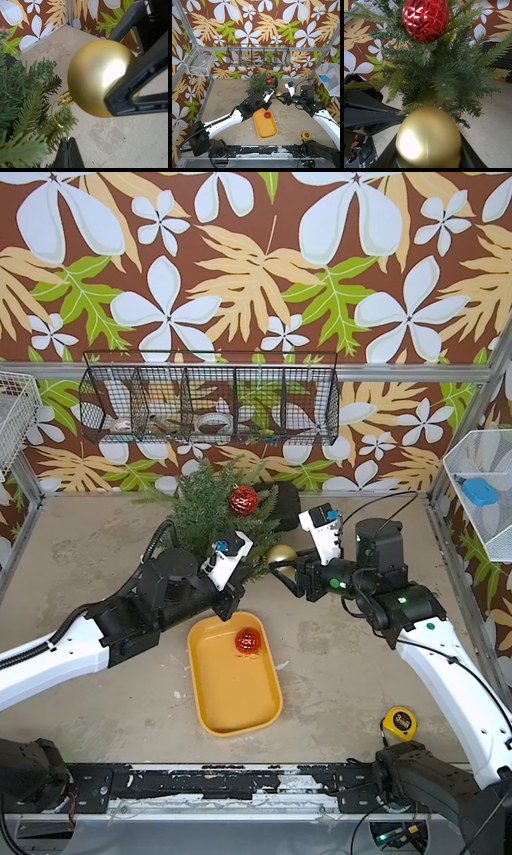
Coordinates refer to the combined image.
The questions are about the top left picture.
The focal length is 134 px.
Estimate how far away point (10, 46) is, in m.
0.582
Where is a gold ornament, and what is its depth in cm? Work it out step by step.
Location: (92, 78)
Edge pixels: (83, 110), (112, 41)
Size in pixels = sqrt((112 - 83)^2 + (110 - 41)^2) = 75 px
Real size ≈ 5.2 cm
Distance = focal length * real size / size in pixels = 134 * 5.2 / 75 = 9.3 cm
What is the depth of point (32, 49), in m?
0.612
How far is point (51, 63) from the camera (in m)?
0.125
